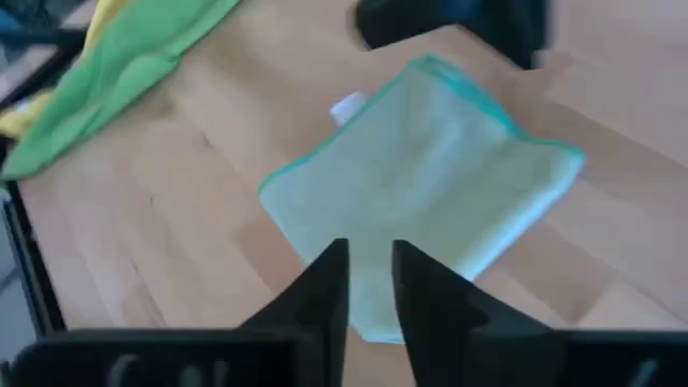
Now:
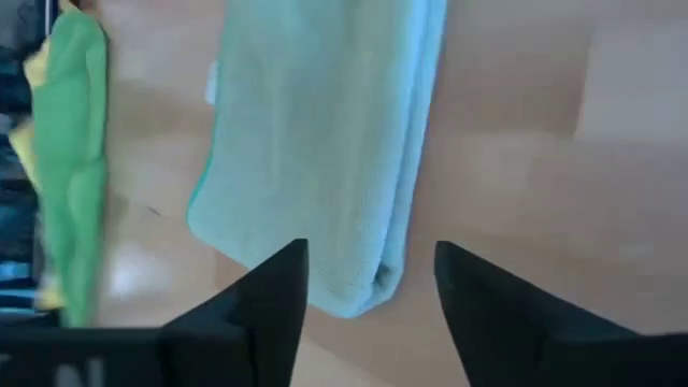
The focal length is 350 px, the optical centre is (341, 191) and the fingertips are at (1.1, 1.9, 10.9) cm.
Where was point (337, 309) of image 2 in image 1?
[364, 332]
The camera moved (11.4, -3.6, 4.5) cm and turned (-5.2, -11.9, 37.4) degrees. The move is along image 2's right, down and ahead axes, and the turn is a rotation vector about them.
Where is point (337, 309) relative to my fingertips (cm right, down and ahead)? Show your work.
Same point in image 1: (364, 332)
Lens distortion: small
Corrected for the turn = (364, 332) rotated by (5.2, 11.9, -37.4) degrees = (507, 238)
Parallax in x = 507 - 337 = 170 px
Pixels from centre = 507 - 341 = 166 px
Depth = (focal length * move right - pixels from centre * move ahead) / parallax = (350 * 11.4 - 166 * 4.5) / 170 = (3990 - 747) / 170 = 3243 / 170 = 19.1 cm
Right of the camera = (x - centre x) * depth / focal length = (337 - 341) * 19.1 / 350 = -0.2 cm
Down from the camera = (y - centre y) * depth / focal length = (309 - 191) * 19.1 / 350 = 6.4 cm
From the fingertips = (right, down, depth) - fingertips = (-0.2, 6.4, 19.1) - (1.1, 1.9, 10.9) = (-1.3, 4.5, 8.2) cm
Between the fingers? no
